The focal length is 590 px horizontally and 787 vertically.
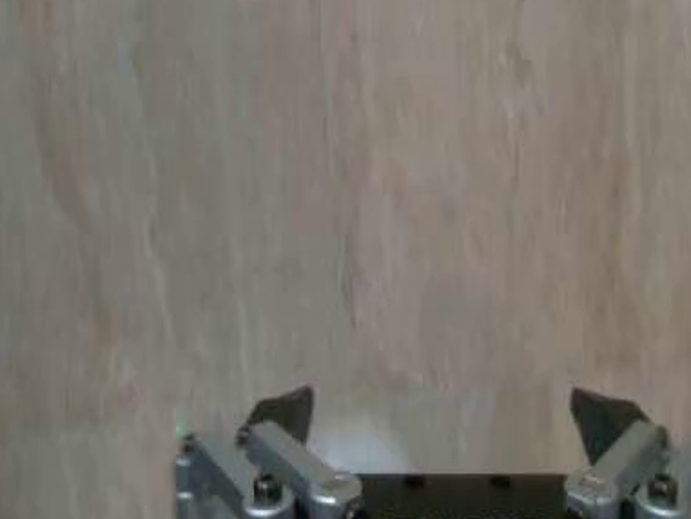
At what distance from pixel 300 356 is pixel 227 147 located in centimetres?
11.7

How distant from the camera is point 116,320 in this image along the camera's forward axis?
0.402 m

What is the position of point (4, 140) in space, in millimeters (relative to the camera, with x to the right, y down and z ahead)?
(-200, -54, 369)

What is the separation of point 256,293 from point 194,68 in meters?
0.114

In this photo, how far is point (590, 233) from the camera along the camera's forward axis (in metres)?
0.386

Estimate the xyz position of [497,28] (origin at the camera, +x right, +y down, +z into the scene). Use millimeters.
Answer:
(95, -108, 348)

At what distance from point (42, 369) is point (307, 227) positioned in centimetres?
18.8

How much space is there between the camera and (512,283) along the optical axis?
39.6 centimetres

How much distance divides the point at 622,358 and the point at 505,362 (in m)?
0.089

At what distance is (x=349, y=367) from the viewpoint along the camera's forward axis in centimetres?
41.3

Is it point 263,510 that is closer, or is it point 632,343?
point 263,510

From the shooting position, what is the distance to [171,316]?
1.317ft

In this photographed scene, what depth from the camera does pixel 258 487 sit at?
0.140m

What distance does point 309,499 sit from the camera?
0.456ft

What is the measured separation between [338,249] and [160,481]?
7.13 inches

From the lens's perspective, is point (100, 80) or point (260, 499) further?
point (100, 80)

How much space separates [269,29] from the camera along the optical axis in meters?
0.350

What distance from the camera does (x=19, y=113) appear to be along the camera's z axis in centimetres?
36.5

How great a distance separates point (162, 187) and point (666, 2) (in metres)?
0.330

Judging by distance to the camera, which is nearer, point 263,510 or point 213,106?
point 263,510

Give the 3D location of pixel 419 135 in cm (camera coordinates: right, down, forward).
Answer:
(4.9, -6.0, 36.8)
